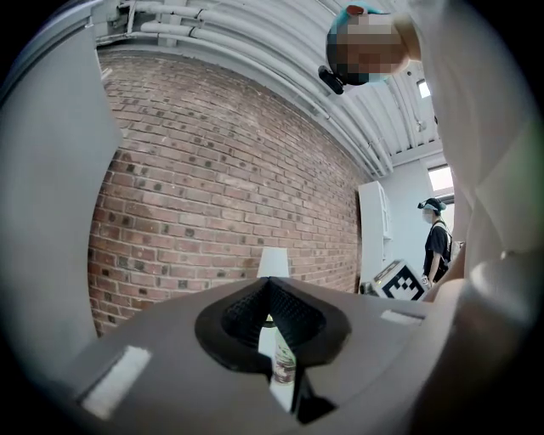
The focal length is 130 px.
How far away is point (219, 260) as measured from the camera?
57.2 centimetres

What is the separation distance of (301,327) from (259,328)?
40 mm

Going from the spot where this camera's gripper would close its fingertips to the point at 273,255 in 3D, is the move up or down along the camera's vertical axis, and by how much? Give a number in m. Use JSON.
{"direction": "down", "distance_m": 0.129}

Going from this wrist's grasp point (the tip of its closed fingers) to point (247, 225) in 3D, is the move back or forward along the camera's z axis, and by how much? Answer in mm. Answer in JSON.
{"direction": "forward", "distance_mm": 567}

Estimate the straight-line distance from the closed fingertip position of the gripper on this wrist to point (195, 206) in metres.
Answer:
0.569

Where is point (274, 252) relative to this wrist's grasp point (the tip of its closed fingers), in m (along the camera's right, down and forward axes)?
(0.009, 0.119, 0.455)

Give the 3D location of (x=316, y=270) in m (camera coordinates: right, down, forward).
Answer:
(0.365, 0.441, 0.930)

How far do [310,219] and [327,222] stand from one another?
0.238 metres

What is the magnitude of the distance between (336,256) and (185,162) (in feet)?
4.433

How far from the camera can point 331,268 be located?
105.0 centimetres

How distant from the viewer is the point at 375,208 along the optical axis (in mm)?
1305

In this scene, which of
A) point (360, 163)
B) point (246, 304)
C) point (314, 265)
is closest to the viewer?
point (246, 304)

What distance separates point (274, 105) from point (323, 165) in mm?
744

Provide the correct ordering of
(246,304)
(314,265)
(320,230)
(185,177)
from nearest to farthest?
(246,304), (185,177), (314,265), (320,230)

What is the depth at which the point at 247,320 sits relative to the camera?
0.075 meters

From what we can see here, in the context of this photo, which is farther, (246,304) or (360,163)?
(360,163)

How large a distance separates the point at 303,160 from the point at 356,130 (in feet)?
3.592

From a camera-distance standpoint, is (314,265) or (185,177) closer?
(185,177)

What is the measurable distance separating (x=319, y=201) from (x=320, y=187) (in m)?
0.151

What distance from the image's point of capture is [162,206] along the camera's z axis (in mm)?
467

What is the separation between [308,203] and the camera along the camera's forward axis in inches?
38.39

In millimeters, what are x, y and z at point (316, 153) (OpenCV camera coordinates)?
(465, -619, 1173)

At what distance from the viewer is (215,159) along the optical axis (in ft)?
2.045

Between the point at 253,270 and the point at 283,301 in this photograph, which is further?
the point at 253,270

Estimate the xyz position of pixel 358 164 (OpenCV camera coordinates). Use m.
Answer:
(1.543, -0.887, 1.905)

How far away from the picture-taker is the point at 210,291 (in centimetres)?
7.9

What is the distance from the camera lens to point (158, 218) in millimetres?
452
